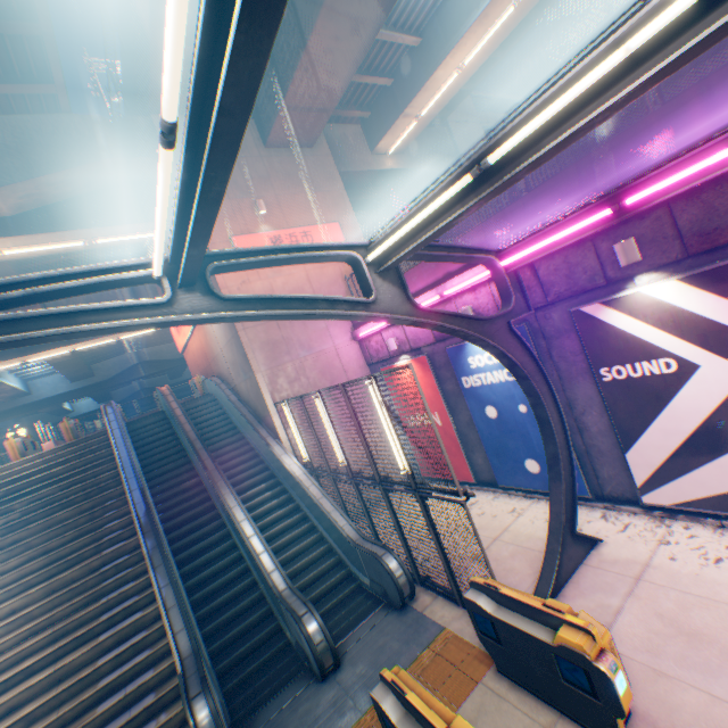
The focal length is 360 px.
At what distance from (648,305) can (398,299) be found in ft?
14.7

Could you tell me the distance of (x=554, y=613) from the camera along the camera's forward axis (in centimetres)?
454

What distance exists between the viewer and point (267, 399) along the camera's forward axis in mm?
12125

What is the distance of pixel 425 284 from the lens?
1058 centimetres

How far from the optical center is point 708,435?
632cm

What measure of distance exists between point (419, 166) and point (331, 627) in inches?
760

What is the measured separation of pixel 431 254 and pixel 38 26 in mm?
11049

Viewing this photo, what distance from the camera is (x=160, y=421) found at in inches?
572

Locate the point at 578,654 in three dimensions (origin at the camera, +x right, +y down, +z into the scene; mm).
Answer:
(2460, 3334, 4176)

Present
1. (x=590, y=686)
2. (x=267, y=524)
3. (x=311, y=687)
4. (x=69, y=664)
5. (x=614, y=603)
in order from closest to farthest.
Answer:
(x=590, y=686), (x=614, y=603), (x=311, y=687), (x=69, y=664), (x=267, y=524)

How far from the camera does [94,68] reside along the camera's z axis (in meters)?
20.0

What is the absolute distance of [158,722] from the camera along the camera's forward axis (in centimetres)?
646

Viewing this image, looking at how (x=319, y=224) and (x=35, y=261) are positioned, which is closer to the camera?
(x=319, y=224)

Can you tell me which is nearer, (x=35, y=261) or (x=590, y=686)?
(x=590, y=686)

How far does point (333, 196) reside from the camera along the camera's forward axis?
14992mm

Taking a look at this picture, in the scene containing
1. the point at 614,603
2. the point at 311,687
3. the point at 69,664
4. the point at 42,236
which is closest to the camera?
the point at 614,603

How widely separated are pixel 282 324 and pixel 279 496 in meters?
5.72

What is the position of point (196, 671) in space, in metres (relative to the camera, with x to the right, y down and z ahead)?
(-2.90, 5.33, 6.30)

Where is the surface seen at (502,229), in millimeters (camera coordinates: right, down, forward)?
(3118, -3041, 8211)

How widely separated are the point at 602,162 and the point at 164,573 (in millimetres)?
12020

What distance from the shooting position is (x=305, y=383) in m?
12.9

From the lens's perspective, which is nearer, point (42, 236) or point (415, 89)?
point (42, 236)

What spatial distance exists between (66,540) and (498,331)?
12070mm
